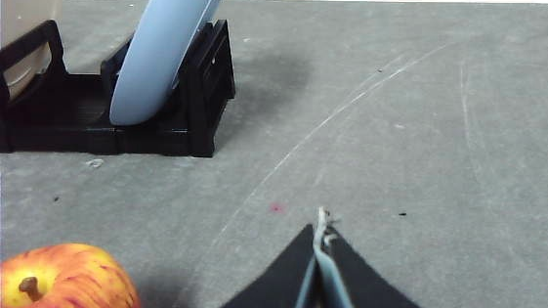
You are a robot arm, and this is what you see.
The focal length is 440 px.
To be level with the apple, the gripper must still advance 0.030 meters.
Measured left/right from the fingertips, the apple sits 0.104 meters to the left.
